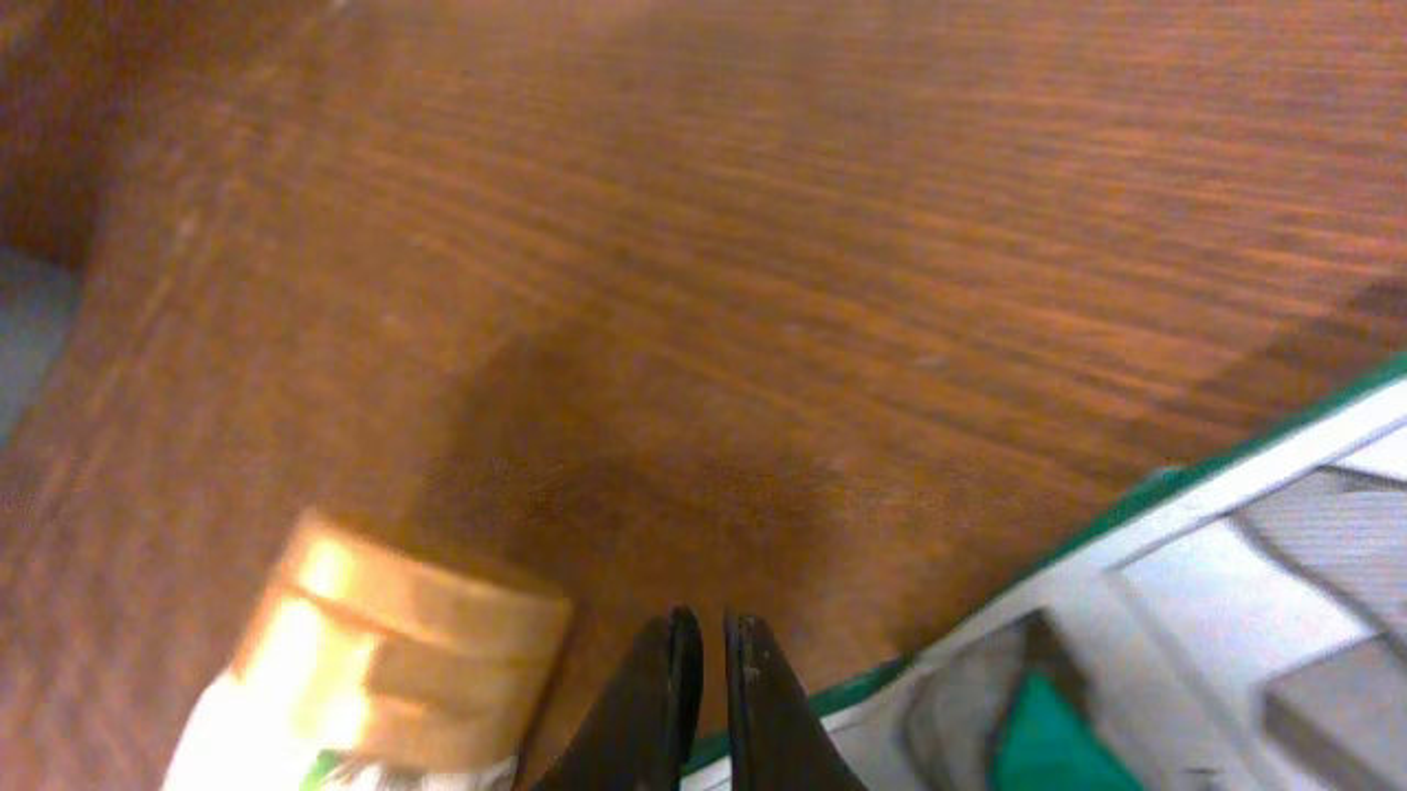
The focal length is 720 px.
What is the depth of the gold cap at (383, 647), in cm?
11.0
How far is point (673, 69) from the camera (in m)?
0.18
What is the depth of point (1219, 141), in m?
0.12
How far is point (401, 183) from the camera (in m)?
0.22
